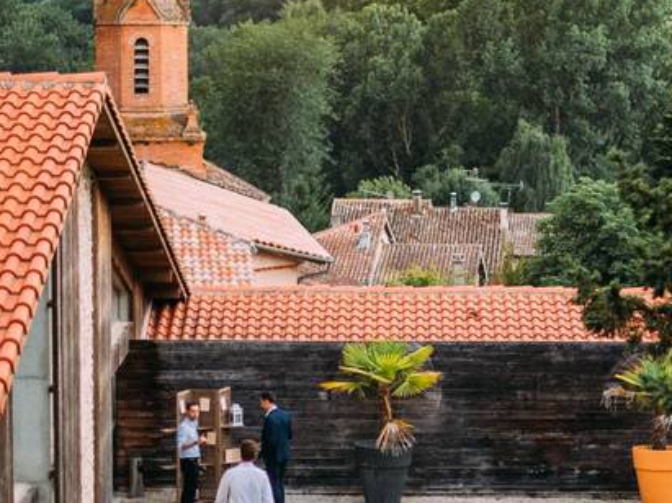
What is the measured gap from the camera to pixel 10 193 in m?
12.8

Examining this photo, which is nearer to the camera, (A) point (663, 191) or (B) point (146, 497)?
(A) point (663, 191)

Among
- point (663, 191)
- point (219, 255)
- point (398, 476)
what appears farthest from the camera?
point (219, 255)

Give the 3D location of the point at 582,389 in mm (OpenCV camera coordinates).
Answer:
(3261, 1828, 24219)

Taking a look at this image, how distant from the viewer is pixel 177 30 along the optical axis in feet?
242

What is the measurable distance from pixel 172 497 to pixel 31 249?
12779mm

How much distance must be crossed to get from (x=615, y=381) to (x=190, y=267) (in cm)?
1480

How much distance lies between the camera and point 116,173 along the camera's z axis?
19.1 meters

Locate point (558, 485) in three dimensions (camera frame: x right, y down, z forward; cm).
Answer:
(295, 312, 2437)

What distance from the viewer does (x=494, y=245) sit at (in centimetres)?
7231

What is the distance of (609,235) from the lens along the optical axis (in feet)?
133

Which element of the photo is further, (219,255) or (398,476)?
(219,255)

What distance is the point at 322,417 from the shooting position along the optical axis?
962 inches

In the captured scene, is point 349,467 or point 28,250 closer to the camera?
point 28,250

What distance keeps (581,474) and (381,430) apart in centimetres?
273

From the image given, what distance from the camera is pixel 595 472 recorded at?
24.3 meters

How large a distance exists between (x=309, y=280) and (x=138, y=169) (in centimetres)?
3971

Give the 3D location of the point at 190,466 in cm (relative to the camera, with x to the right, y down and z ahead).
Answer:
(-174, 258, 2228)

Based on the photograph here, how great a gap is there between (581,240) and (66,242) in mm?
27251

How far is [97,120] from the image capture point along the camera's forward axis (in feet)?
50.7

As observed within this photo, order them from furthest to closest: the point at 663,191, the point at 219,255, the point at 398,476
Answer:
the point at 219,255 > the point at 398,476 > the point at 663,191

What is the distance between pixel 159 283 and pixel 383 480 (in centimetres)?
397

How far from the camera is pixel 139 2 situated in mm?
73207
